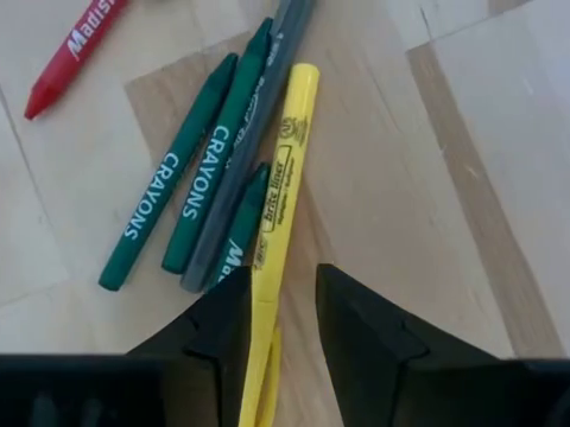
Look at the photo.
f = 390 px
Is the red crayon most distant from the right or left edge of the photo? Right
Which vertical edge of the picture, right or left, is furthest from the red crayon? Right
